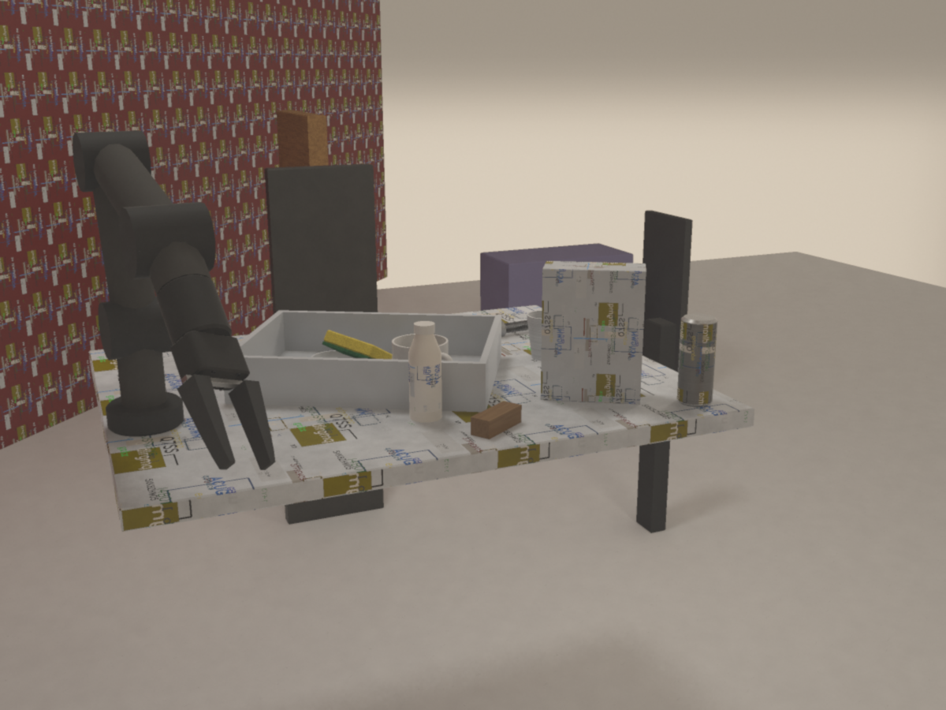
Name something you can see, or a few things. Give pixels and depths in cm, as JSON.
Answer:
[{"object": "bottle", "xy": [425, 375], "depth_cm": 143.1}, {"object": "box", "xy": [592, 331], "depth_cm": 150.4}]

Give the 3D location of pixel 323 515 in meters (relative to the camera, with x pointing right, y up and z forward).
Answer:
(-0.457, -0.491, 3.073)

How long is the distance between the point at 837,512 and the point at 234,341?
8.188 ft

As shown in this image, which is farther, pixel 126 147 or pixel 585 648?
pixel 585 648

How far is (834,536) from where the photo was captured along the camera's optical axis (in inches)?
116.26

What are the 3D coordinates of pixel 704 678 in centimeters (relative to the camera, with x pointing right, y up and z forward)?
(52.3, -73.1, 226.9)

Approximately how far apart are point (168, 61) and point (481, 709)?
127.63 inches

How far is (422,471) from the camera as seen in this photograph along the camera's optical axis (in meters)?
1.31

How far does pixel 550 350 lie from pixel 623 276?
0.16 meters

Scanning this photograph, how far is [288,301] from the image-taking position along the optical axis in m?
2.86

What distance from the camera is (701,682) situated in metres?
2.25

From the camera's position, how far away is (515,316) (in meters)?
2.06

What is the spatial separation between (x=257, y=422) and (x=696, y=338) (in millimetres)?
702

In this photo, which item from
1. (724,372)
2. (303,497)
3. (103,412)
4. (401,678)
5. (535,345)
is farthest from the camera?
(724,372)

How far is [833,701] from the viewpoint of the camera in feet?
7.17

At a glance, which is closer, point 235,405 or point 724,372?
point 235,405

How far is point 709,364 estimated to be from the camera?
1.49 metres

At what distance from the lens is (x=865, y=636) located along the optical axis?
2435 mm
